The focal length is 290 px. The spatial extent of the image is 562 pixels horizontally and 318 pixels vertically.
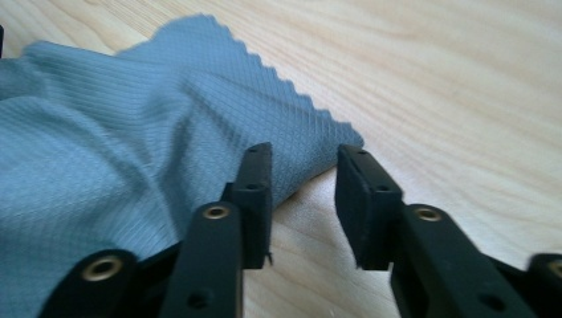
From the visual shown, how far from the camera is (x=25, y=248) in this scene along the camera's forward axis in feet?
0.32

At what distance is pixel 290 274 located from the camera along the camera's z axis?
116 mm

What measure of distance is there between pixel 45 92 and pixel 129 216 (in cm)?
8.2

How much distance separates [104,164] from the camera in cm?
10.7

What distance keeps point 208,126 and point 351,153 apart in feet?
0.20

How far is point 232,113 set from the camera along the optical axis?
0.407ft

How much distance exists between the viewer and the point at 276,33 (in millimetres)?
173

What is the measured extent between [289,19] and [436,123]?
106 mm

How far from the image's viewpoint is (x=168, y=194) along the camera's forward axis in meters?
0.10

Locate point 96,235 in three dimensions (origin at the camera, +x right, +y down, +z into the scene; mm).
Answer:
(-66, 27, 102)

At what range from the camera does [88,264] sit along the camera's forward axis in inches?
2.24

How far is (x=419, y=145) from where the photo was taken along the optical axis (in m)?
0.14

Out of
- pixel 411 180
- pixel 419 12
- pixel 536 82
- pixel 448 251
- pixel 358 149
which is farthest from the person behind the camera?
pixel 419 12

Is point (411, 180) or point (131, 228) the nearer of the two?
point (131, 228)

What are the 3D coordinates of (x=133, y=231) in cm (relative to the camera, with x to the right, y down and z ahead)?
(-5.2, 2.5, 10.2)

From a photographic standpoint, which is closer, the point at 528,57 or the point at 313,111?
the point at 313,111

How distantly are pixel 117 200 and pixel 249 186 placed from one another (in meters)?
0.06

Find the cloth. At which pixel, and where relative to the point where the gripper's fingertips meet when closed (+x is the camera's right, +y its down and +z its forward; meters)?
[134, 147], offset (-0.066, -0.013, 0.000)
